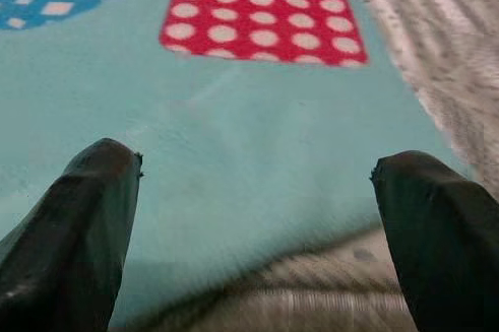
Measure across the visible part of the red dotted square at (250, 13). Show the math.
Physical size ≈ 13.7 cm
Edges: (169, 8), (354, 21)
Size in the image = √((354 - 169)² + (21 - 8)²) = 185 px
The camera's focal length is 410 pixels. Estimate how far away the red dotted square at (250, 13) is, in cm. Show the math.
Depth = focal length × physical size / size in the image = 410 × 13.7 / 185 = 30.4 cm
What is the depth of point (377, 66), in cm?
26.3
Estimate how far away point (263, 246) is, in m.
0.146
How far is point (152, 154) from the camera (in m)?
0.178
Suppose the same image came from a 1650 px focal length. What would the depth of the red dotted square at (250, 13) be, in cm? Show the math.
Depth = focal length × physical size / size in the image = 1650 × 13.7 / 185 = 122.2 cm
